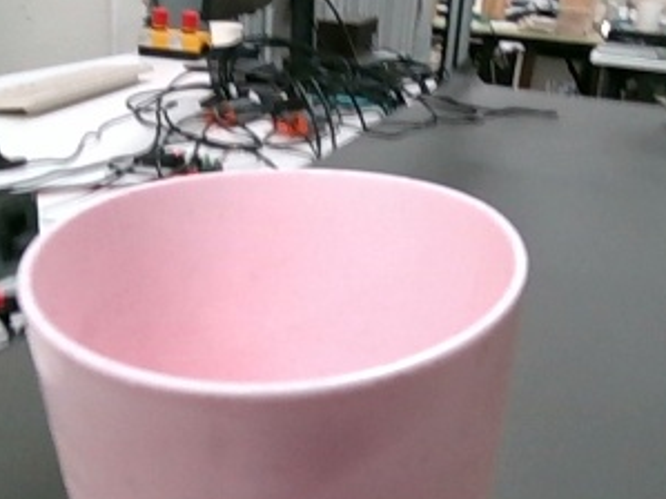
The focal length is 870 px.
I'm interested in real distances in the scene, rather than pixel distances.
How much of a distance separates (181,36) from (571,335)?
4.868 ft

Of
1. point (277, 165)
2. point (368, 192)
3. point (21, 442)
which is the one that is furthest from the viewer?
point (277, 165)

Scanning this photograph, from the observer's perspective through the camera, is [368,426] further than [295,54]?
No

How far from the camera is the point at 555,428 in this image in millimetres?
493

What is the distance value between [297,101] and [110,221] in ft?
3.899

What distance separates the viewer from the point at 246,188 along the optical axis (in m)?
0.143

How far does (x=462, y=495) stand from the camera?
10.5 centimetres

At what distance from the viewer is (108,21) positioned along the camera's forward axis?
261.5 centimetres

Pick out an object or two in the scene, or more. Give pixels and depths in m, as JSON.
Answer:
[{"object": "cup", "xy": [279, 406], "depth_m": 0.085}]

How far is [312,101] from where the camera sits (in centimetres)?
130.8

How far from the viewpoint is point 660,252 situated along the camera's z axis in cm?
81.4

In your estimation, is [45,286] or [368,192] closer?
[45,286]

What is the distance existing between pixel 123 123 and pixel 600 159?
0.668 metres

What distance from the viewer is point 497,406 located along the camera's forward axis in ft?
0.347

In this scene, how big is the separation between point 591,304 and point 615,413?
176 millimetres

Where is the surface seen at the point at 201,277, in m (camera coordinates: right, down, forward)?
(-0.021, 0.005, 0.141)

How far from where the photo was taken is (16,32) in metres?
2.735

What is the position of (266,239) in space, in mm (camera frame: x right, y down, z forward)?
(-11, -2, 145)
